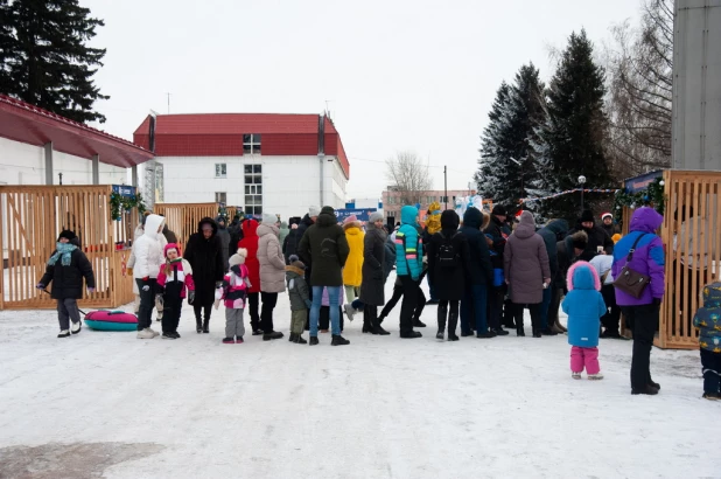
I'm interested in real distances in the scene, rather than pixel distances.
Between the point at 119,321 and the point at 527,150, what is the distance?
153 ft

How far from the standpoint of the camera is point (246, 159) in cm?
6750

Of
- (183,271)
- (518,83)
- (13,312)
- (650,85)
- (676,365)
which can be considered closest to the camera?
(676,365)

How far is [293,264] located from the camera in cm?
1123

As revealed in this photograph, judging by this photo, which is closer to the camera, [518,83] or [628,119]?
[628,119]

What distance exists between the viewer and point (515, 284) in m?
11.5

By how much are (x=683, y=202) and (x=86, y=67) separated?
137 ft

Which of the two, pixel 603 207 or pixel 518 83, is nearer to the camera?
pixel 603 207

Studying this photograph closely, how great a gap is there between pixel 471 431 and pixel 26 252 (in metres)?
12.4

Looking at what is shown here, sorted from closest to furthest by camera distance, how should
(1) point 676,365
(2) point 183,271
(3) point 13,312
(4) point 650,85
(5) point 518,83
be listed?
(1) point 676,365 → (2) point 183,271 → (3) point 13,312 → (4) point 650,85 → (5) point 518,83

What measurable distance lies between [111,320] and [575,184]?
1455 inches

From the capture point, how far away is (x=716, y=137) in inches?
595

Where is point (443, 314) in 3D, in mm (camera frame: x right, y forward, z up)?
(1256, 11344, -1133)

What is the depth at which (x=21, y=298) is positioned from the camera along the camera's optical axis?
15.7 meters

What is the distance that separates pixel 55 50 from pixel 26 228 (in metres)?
31.2

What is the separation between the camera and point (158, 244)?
38.7 ft

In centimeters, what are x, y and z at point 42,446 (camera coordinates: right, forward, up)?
(-248, 588, -162)

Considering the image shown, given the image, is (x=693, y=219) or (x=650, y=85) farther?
(x=650, y=85)

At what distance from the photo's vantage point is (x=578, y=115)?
4497 cm

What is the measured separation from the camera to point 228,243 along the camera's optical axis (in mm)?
20234

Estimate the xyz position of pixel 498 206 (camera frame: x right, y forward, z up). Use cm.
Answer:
(230, 1253, 55)

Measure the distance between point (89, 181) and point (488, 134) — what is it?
116ft

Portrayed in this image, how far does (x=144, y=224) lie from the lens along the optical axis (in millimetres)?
12148
